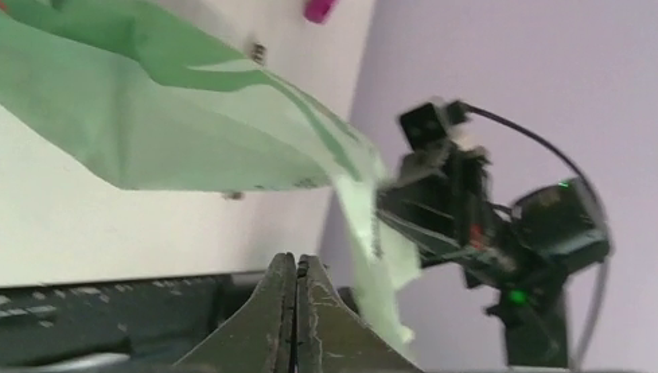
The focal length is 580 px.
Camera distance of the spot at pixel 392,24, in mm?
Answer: The spot at pixel 392,24 has a depth from the camera of 976 millimeters.
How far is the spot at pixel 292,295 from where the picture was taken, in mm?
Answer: The distance between the lens and the spot at pixel 292,295 is 112 millimeters.
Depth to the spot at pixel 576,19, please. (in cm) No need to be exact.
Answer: The z-distance from the camera to the spot at pixel 576,19 is 90 centimeters.
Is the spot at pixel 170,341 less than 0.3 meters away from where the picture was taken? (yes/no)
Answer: no
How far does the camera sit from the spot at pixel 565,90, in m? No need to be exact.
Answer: Along the camera's viewing axis, the spot at pixel 565,90 is 0.89 meters out.
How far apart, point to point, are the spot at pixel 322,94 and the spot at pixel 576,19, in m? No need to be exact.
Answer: The spot at pixel 322,94 and the spot at pixel 576,19 are 0.43 meters apart.
